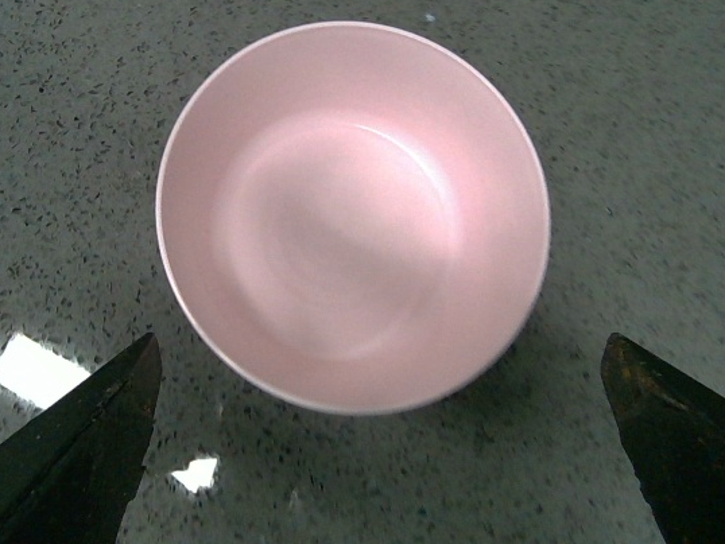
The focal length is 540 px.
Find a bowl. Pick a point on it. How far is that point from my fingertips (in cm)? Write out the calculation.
Where the fingertips would meet: pixel (370, 347), depth ≈ 10.0 cm
Bowl: pixel (352, 204), depth ≈ 20.6 cm
Forward = object depth - fingertip depth = 20.6 - 10.0 = 10.6 cm
Right of the fingertips ≈ 0.1 cm
Down from the fingertips ≈ -3.1 cm
Straight-line distance = sqrt(forward^2 + right^2 + down^2) = sqrt(10.6^2 + 0.1^2 + (-3.1)^2) = 11.0 cm
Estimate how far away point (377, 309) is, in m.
0.197
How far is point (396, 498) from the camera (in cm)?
18.4
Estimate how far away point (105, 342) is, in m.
0.183
